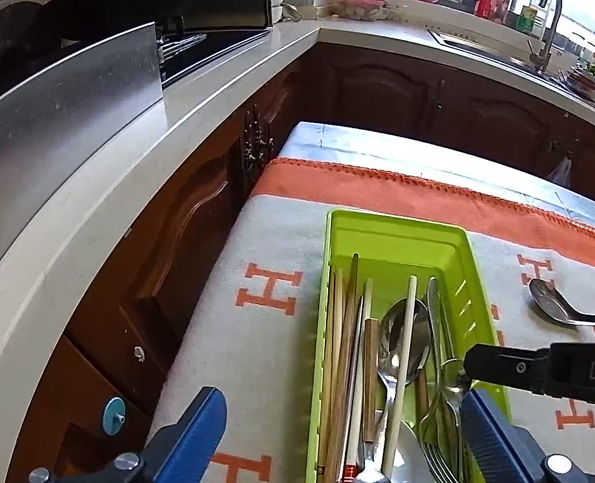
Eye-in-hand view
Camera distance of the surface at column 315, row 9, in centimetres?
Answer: That's 83.5 cm.
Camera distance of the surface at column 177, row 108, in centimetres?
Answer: That's 30.3 cm.
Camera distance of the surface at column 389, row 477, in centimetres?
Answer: That's 15.0 cm.
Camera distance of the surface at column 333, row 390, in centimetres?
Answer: That's 19.7 cm.
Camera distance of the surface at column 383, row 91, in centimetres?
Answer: That's 80.0 cm.
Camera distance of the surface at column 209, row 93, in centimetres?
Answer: That's 33.2 cm.
